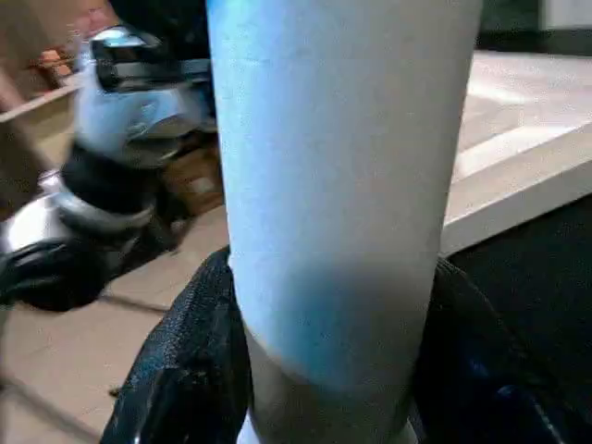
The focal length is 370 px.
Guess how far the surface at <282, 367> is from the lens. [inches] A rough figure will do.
3 inches

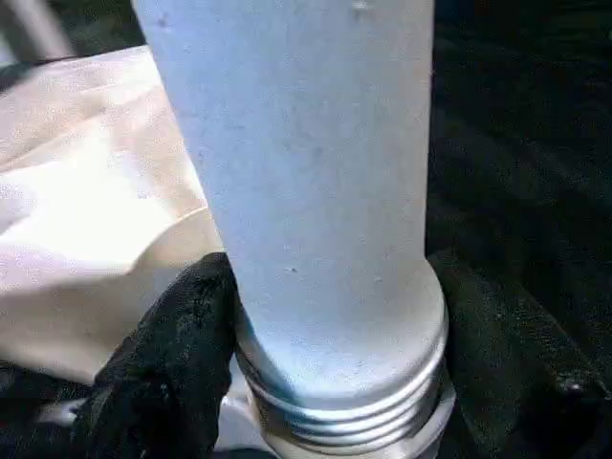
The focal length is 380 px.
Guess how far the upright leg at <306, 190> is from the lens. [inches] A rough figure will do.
2 inches

